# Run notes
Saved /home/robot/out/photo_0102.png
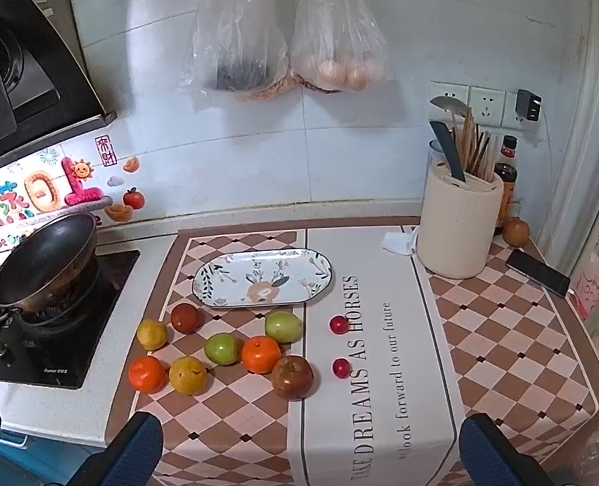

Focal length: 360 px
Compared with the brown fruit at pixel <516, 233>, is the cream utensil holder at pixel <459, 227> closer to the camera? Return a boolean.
True
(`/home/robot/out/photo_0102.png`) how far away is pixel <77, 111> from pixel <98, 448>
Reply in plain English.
distance from pixel <98, 448> to pixel <77, 111> is roughly 66.6 cm
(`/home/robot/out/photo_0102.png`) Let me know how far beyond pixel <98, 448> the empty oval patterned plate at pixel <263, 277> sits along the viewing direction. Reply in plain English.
From the viewpoint, the empty oval patterned plate at pixel <263, 277> is farther than pixel <98, 448> by approximately 22.8 cm.
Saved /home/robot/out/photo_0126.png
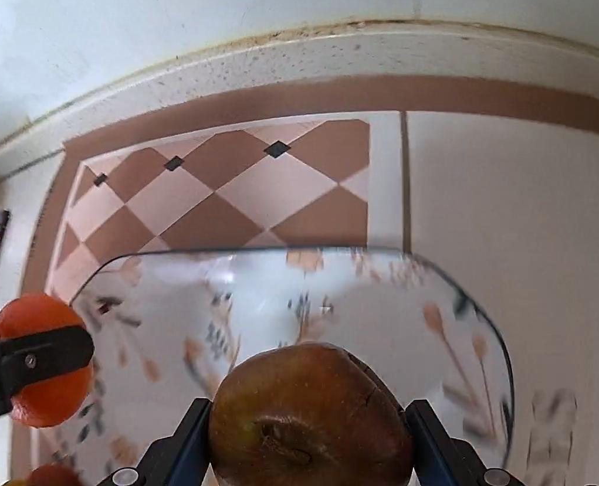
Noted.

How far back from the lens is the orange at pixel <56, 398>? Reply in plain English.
The orange at pixel <56, 398> is at a depth of 11.9 cm.
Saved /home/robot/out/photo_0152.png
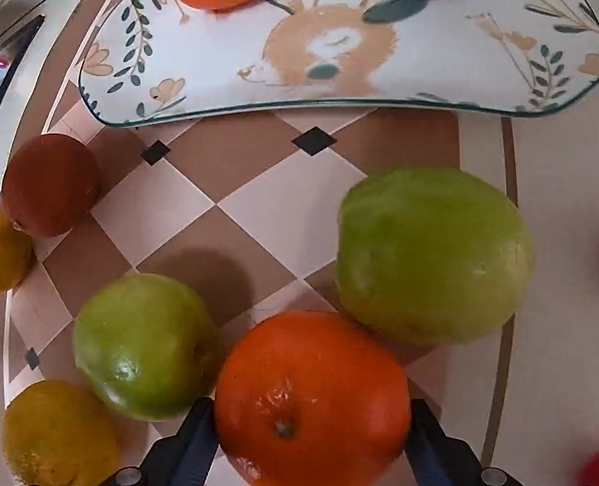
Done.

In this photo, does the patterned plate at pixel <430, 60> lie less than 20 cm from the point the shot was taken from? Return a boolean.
True
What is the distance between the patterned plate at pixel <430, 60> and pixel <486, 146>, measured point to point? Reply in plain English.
The vector from the patterned plate at pixel <430, 60> to pixel <486, 146> has a length of 4.7 cm.
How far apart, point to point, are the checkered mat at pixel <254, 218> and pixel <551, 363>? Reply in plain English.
In the real scene, the checkered mat at pixel <254, 218> and pixel <551, 363> are separated by 13.5 cm, point to point.
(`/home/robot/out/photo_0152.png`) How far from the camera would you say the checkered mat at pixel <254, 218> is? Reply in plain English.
The distance between the lens and the checkered mat at pixel <254, 218> is 15.3 cm.
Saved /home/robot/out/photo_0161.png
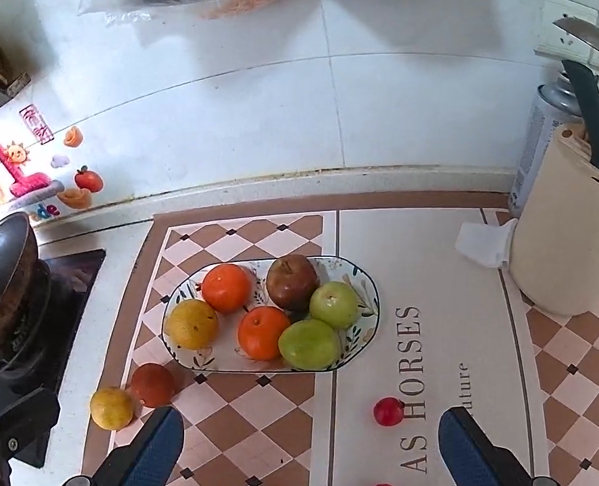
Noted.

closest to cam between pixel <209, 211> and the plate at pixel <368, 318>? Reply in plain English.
Looking at pixel <209, 211> and the plate at pixel <368, 318>, what sits nearer the lens is the plate at pixel <368, 318>.
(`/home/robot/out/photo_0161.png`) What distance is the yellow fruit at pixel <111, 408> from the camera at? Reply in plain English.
The distance from the camera to the yellow fruit at pixel <111, 408> comes out to 36.4 cm.
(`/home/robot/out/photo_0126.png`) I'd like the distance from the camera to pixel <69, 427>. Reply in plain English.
The range from the camera to pixel <69, 427> is 18.4 cm.
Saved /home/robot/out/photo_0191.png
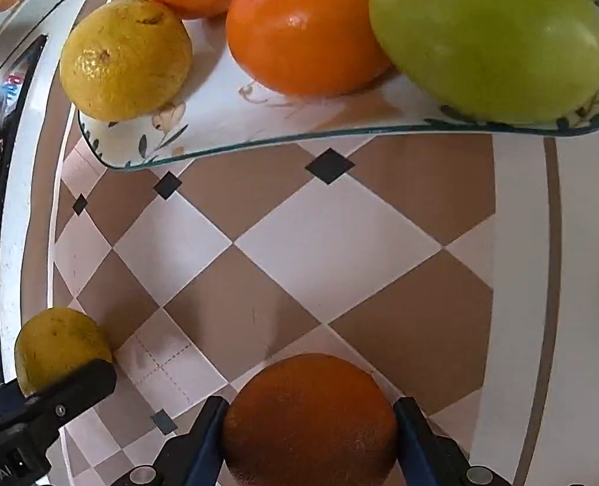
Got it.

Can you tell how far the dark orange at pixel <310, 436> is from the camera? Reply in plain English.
From where the picture was taken, the dark orange at pixel <310, 436> is about 8.4 cm away.
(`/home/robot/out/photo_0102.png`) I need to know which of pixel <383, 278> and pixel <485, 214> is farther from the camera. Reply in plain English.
Seen from the camera, of pixel <383, 278> and pixel <485, 214> the further one is pixel <383, 278>.
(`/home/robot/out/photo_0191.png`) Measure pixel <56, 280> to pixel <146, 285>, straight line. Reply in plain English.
The distance of pixel <56, 280> from pixel <146, 285> is about 10.2 cm.
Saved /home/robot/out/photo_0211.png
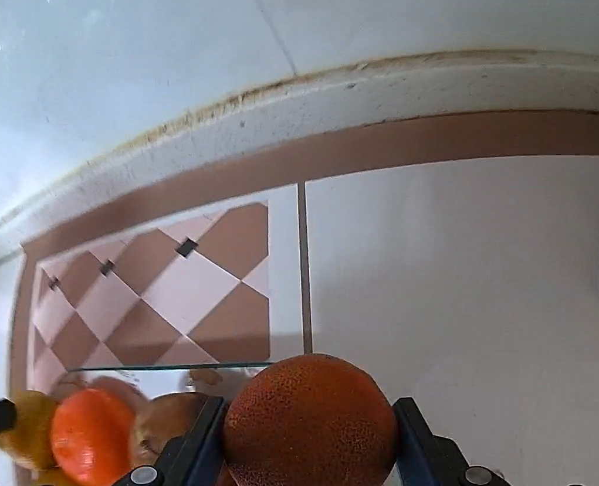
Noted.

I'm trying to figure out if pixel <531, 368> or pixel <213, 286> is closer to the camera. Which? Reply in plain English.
Pixel <531, 368> and pixel <213, 286> differ in depth, and the closer of them is pixel <531, 368>.
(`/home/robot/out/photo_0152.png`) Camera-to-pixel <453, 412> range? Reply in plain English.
Relative to the camera, pixel <453, 412> sits at a depth of 11.6 cm.
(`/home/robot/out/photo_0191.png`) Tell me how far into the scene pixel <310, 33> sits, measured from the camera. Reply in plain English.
The z-distance from the camera to pixel <310, 33> is 9.3 cm.
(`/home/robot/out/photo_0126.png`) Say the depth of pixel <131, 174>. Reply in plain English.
The estimated depth of pixel <131, 174> from the camera is 27.5 cm.
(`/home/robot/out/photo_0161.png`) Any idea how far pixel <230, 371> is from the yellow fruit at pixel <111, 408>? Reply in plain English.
The actual distance between pixel <230, 371> and the yellow fruit at pixel <111, 408> is close to 16.1 cm.
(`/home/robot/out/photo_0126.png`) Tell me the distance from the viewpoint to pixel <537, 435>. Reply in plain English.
Pixel <537, 435> has a depth from the camera of 13.7 cm.
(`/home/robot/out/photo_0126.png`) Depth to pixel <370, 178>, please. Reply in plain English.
Pixel <370, 178> has a depth from the camera of 21.4 cm.
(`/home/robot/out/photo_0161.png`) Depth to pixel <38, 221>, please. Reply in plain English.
Pixel <38, 221> has a depth from the camera of 66.2 cm.
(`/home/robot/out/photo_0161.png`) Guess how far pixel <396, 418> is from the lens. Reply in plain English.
Pixel <396, 418> is at a depth of 33.0 cm.
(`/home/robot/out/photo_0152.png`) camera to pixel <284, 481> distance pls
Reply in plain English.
Relative to the camera, pixel <284, 481> sits at a depth of 8.3 cm.
